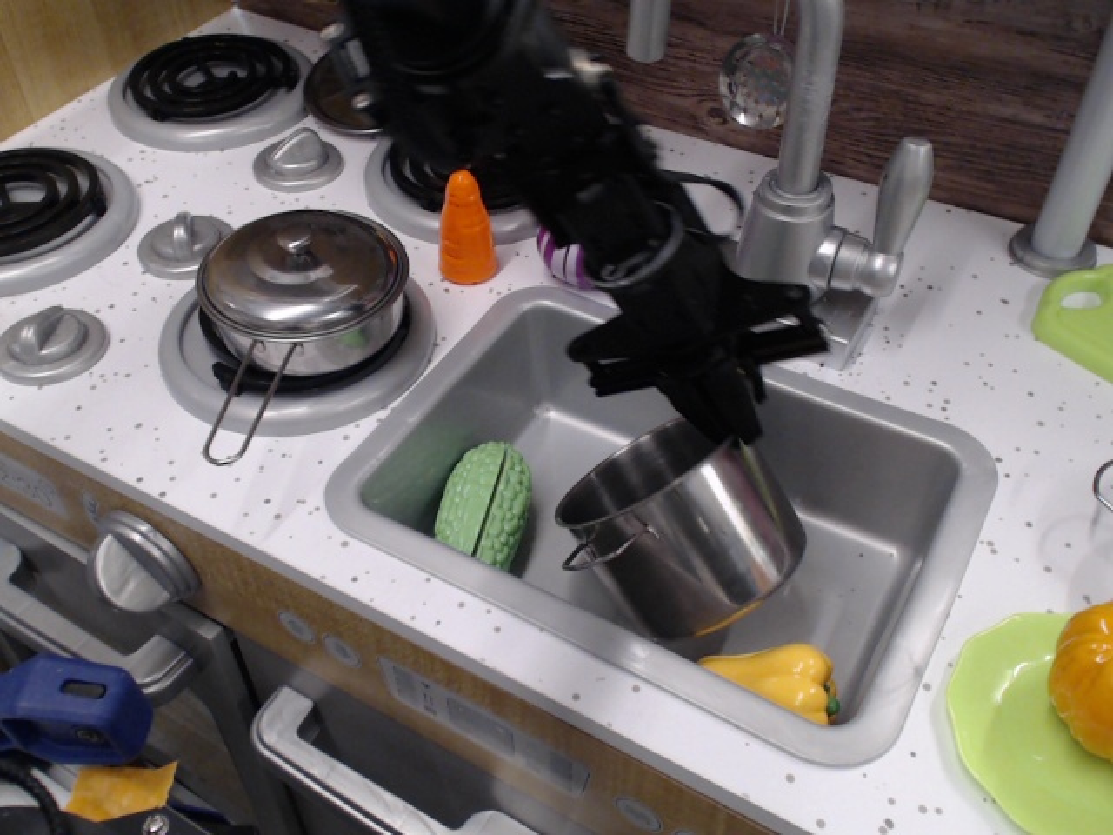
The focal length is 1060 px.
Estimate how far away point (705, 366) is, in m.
0.419
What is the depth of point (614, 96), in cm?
32.3
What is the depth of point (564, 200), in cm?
35.1
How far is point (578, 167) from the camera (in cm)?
35.8
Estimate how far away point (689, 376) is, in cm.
42.6
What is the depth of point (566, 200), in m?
0.350
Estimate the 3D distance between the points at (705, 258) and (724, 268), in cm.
1.3
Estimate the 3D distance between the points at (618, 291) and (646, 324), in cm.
3.0
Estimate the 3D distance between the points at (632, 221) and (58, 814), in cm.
24.0
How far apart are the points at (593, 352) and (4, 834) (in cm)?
25.6
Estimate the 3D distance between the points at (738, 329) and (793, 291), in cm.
2.4
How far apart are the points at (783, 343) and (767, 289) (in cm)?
2.2
